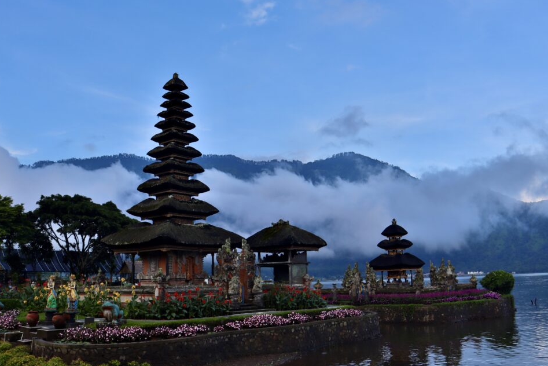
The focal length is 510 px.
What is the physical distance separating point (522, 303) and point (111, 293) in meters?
60.4

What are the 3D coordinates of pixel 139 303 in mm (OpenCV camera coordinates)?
(-7272, 6537, 27753)

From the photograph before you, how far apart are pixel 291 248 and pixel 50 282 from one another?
69.4ft

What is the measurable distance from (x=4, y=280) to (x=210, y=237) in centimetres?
4001

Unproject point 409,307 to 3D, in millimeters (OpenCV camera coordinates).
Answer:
(12166, 11107, 45600)

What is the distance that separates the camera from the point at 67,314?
976 inches

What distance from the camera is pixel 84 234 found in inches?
2554

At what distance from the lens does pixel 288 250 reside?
44.1 meters

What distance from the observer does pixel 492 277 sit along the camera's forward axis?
58287mm

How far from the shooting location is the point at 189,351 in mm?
23466

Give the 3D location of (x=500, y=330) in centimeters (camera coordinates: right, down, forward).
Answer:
(1696, 1105, 3805)

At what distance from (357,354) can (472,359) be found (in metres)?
5.92

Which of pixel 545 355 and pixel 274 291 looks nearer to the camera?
pixel 545 355

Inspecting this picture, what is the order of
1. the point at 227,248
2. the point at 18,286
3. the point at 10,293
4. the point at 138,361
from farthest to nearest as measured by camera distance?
the point at 18,286 > the point at 10,293 > the point at 227,248 > the point at 138,361

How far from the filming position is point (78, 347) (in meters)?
21.3

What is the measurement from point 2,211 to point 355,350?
146 feet

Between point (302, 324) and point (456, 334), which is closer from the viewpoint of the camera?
point (302, 324)

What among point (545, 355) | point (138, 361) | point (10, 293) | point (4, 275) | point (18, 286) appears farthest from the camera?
point (4, 275)

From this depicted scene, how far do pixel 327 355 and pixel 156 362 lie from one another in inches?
388

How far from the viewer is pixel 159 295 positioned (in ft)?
95.4

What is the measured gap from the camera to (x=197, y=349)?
2378cm

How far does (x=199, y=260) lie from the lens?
44.6 m

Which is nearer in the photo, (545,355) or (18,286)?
(545,355)
